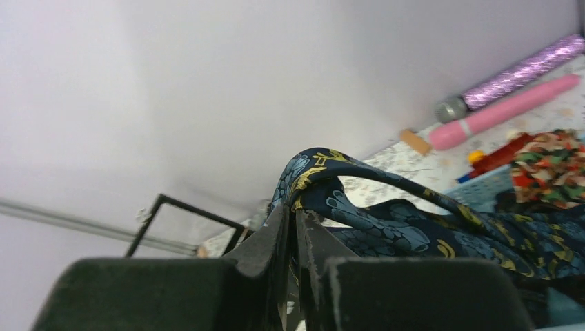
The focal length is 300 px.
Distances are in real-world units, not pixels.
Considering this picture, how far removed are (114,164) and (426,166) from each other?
2.265 ft

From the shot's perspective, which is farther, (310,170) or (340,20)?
(340,20)

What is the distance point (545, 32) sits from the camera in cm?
48.8

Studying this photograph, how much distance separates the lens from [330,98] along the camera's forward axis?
1.872 ft

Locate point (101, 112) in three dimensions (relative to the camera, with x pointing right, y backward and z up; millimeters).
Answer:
(-367, -558, 106)

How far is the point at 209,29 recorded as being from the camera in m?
0.44

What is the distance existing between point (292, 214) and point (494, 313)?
95 mm

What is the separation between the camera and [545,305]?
39.1 centimetres

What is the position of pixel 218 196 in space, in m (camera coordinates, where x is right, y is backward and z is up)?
(-0.217, -0.841, -0.079)

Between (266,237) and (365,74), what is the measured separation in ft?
1.63

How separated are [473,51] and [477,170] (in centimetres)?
20.6

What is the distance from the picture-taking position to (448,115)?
57.4cm

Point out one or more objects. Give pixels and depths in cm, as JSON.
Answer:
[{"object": "glittery purple microphone", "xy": [524, 69], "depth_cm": 51.3}, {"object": "pink microphone", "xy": [511, 103], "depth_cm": 51.1}]

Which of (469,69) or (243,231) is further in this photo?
(243,231)

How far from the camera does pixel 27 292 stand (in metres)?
0.74

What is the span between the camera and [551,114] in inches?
19.16

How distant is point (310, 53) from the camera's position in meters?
0.49
